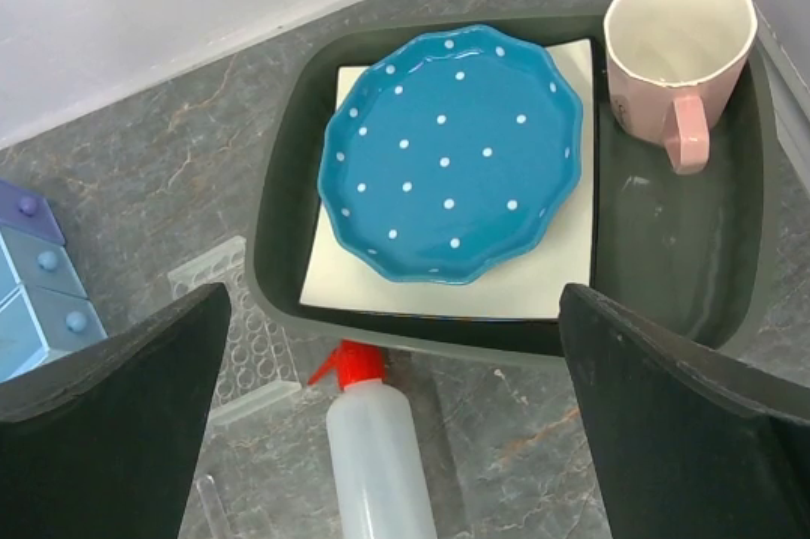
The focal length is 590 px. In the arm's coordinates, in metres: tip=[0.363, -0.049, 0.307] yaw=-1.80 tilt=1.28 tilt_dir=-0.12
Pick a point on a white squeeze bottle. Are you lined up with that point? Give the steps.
White squeeze bottle: at (380, 469)
Spot straight below the gripper: (537, 400)
Offset right in the picture ≈ -0.095 m
Offset up in the picture ≈ -0.043 m
Picture right, in the arm's axes = (cos(yaw), sin(yaw)) = (cos(-1.80), sin(-1.80)) = (-0.227, -0.974)
Picture up, in the arm's axes = (-sin(yaw), cos(yaw)) = (0.974, -0.227)
Move = offset right · picture right + offset up · picture up = -0.095 · (-0.227, -0.974) + (-0.043) · (0.974, -0.227) = (-0.020, 0.102) m
Target = tip + move = (0.363, -0.049) + (-0.020, 0.102) = (0.343, 0.053) m
Length of the move = √((-0.020)² + 0.102²) = 0.104 m
Lined up (within 0.02 m)? 0.104 ≥ 0.02, so no
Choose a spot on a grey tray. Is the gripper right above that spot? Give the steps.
Grey tray: at (275, 258)
Spot straight below the gripper: (537, 400)
Offset right in the picture ≈ -0.186 m
Offset up in the picture ≈ 0.110 m
Picture right, in the arm's axes = (cos(yaw), sin(yaw)) = (cos(-1.80), sin(-1.80)) = (-0.227, -0.974)
Picture up, in the arm's axes = (-sin(yaw), cos(yaw)) = (0.974, -0.227)
Move = offset right · picture right + offset up · picture up = -0.186 · (-0.227, -0.974) + 0.110 · (0.974, -0.227) = (0.149, 0.156) m
Target = tip + move = (0.363, -0.049) + (0.149, 0.156) = (0.512, 0.107) m
Length of the move = √(0.149² + 0.156²) = 0.216 m
Lined up (within 0.02 m)? 0.216 ≥ 0.02, so no
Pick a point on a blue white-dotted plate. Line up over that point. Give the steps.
Blue white-dotted plate: at (451, 153)
Spot straight below the gripper: (537, 400)
Offset right in the picture ≈ -0.039 m
Offset up in the picture ≈ 0.170 m
Picture right, in the arm's axes = (cos(yaw), sin(yaw)) = (cos(-1.80), sin(-1.80)) = (-0.227, -0.974)
Picture up, in the arm's axes = (-sin(yaw), cos(yaw)) = (0.974, -0.227)
Move = offset right · picture right + offset up · picture up = -0.039 · (-0.227, -0.974) + 0.170 · (0.974, -0.227) = (0.174, -0.001) m
Target = tip + move = (0.363, -0.049) + (0.174, -0.001) = (0.537, -0.050) m
Length of the move = √(0.174² + (-0.001)²) = 0.174 m
Lined up before the move (within 0.02 m)? 0.174 ≥ 0.02, so no
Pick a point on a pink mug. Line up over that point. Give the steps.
Pink mug: at (678, 48)
Spot straight below the gripper: (537, 400)
Offset right in the picture ≈ 0.120 m
Offset up in the picture ≈ 0.207 m
Picture right, in the arm's axes = (cos(yaw), sin(yaw)) = (cos(-1.80), sin(-1.80)) = (-0.227, -0.974)
Picture up, in the arm's axes = (-sin(yaw), cos(yaw)) = (0.974, -0.227)
Move = offset right · picture right + offset up · picture up = 0.120 · (-0.227, -0.974) + 0.207 · (0.974, -0.227) = (0.174, -0.164) m
Target = tip + move = (0.363, -0.049) + (0.174, -0.164) = (0.537, -0.213) m
Length of the move = √(0.174² + (-0.164)²) = 0.239 m
Lined up before the move (within 0.02 m)? 0.239 ≥ 0.02, so no
